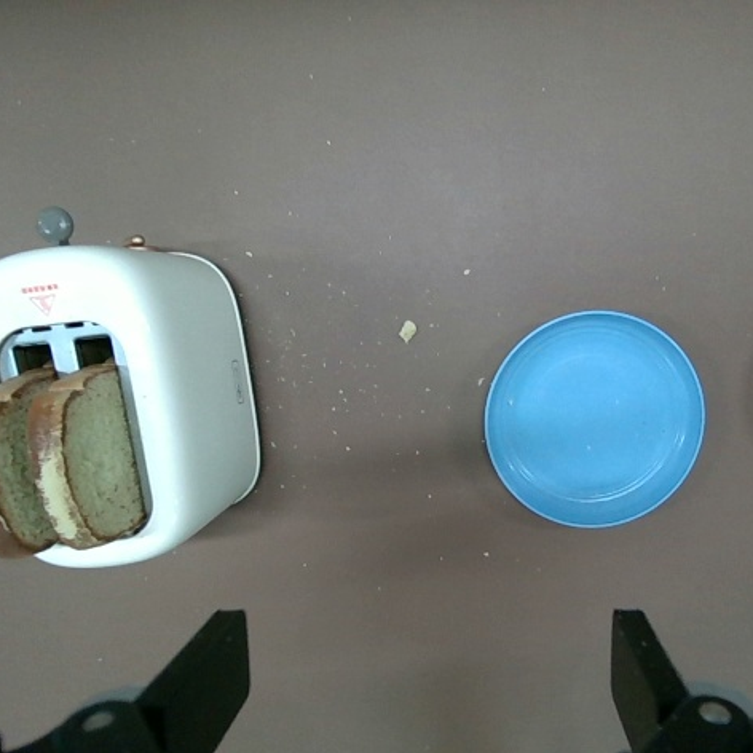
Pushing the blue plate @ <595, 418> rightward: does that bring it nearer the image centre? no
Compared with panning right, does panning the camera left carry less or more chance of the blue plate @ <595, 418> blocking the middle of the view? less
